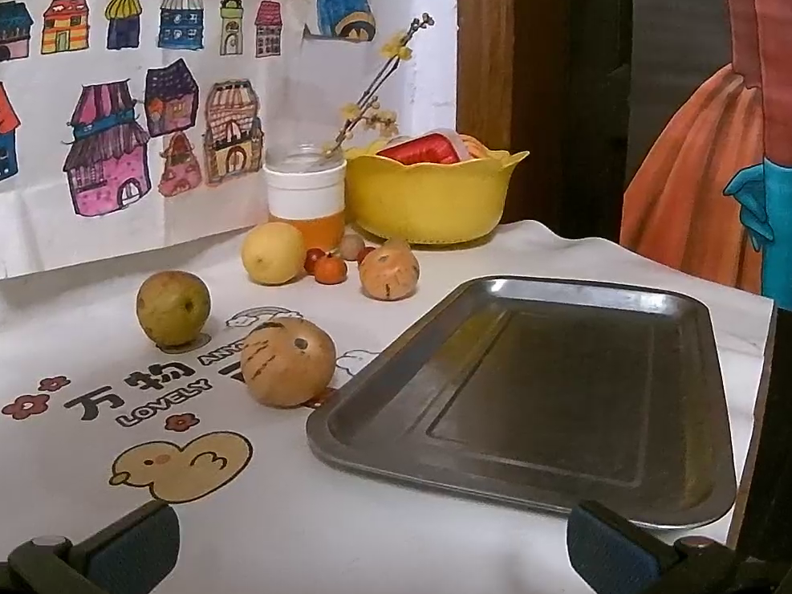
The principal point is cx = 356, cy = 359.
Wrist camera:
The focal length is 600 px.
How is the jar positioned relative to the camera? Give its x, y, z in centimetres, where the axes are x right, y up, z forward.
[-6.3, 16.0, 56.1]
